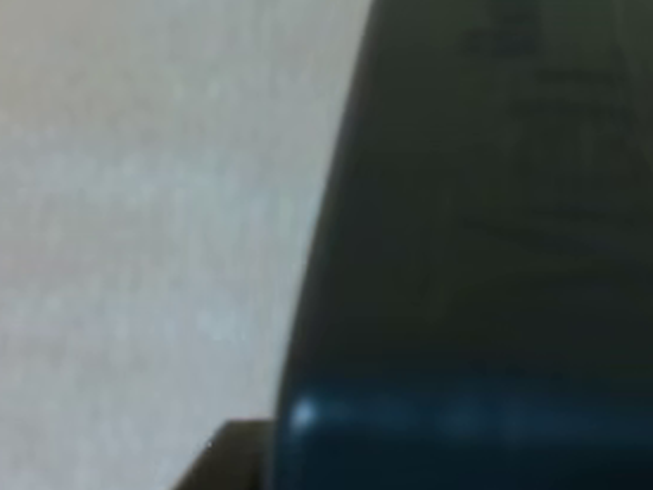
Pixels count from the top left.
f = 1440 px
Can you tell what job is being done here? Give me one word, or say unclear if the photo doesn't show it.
Unclear
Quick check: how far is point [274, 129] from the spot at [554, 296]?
About 6 in
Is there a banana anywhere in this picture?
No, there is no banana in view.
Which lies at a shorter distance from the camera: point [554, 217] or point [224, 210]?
Point [554, 217]
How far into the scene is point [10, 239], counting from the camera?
About 11 in
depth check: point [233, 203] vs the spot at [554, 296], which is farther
Point [233, 203]
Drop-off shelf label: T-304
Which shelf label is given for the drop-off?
Shelf T-304
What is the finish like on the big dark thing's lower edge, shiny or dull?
Shiny, with a highlight
